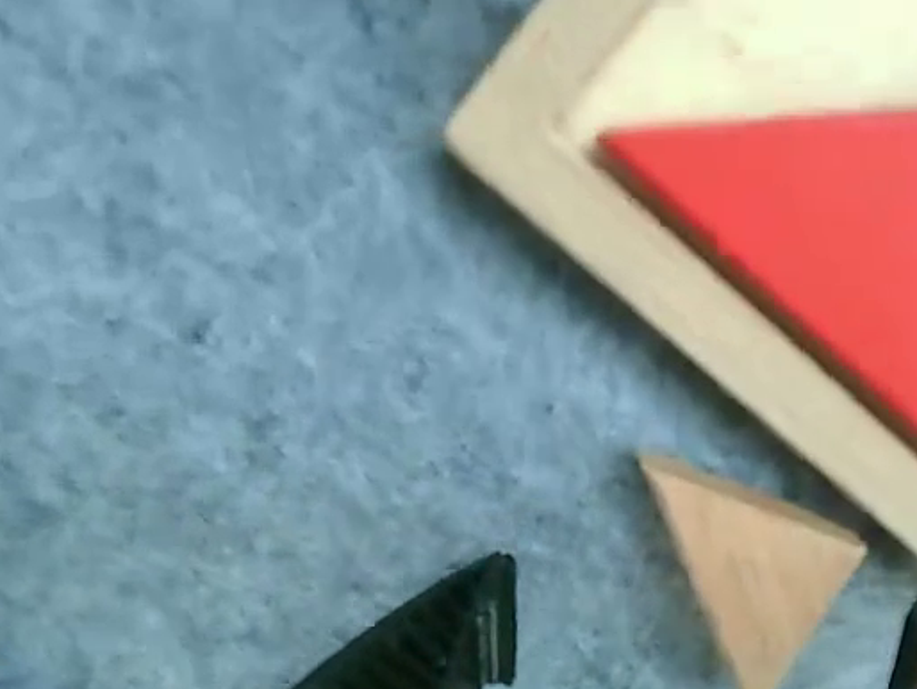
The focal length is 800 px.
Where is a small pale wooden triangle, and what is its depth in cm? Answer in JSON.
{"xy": [751, 563], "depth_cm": 11.2}
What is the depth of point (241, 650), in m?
0.131
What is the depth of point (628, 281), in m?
0.101
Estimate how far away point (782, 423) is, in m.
0.107
